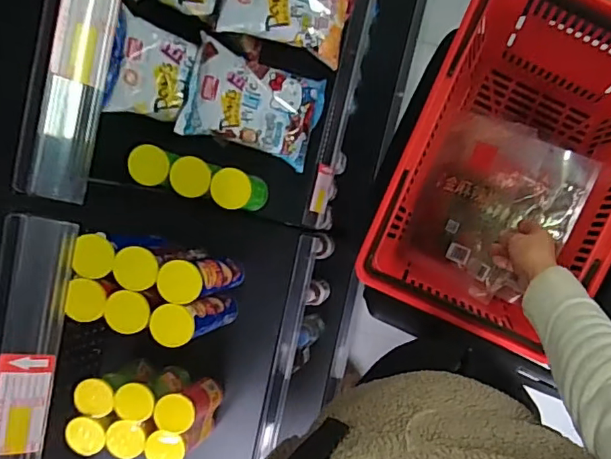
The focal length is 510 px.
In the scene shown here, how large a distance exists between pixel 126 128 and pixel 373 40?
63.1cm

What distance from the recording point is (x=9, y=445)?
486 millimetres

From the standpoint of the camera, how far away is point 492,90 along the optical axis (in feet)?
2.923

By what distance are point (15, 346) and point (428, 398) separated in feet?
1.183

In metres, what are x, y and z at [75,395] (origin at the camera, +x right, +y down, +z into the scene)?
(-0.385, 0.292, 0.948)

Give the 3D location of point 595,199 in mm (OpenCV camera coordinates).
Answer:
(445, -48, 723)

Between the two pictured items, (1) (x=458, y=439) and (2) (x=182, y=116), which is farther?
(2) (x=182, y=116)

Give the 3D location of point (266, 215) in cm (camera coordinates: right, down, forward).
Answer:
(-6.7, -2.3, 105.5)

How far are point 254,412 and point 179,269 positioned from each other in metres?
0.379

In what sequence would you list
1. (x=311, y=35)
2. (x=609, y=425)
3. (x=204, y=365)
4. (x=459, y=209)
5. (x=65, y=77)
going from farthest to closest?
(x=204, y=365)
(x=311, y=35)
(x=459, y=209)
(x=65, y=77)
(x=609, y=425)

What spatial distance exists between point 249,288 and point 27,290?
604 millimetres

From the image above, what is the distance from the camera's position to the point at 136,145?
96.7cm

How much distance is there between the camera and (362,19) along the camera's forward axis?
101.1 cm

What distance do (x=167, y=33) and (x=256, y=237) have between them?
37.3cm

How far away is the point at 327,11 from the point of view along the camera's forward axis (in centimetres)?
95.1

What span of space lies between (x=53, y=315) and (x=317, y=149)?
0.618m

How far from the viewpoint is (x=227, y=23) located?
944mm

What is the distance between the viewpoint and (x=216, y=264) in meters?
0.933

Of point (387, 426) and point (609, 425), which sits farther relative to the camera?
point (387, 426)

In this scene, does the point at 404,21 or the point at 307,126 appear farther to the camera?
the point at 404,21

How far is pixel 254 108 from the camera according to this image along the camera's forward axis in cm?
96.4

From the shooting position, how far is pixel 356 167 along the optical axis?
1304 millimetres

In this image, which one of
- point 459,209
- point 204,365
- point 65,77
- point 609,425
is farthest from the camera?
point 204,365
